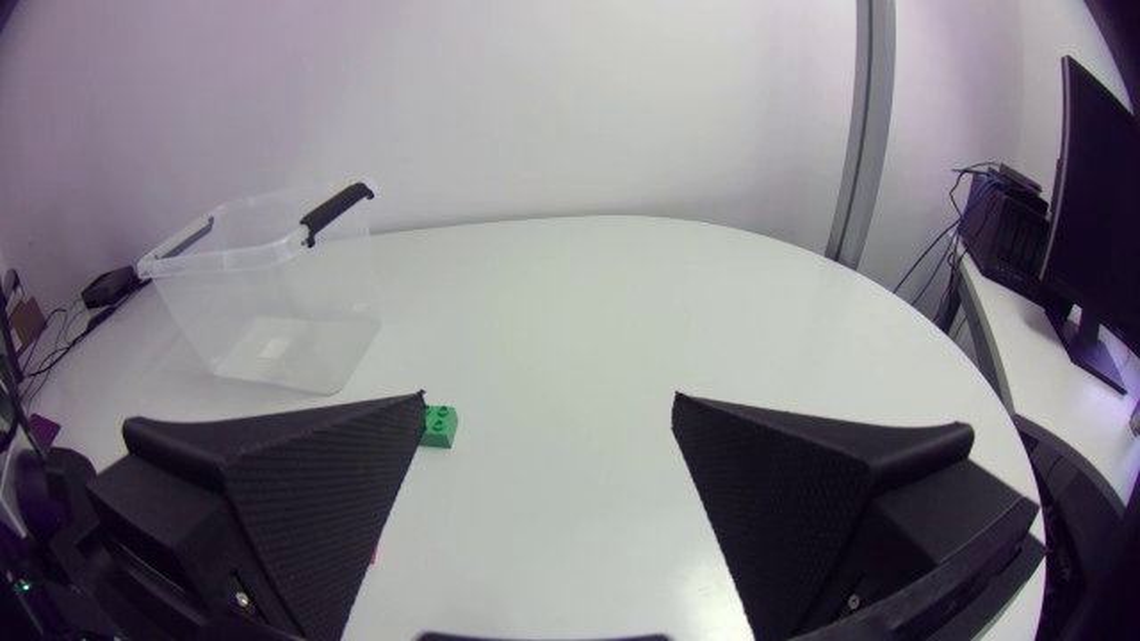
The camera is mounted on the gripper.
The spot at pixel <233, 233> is 13.4 centimetres above the work surface.
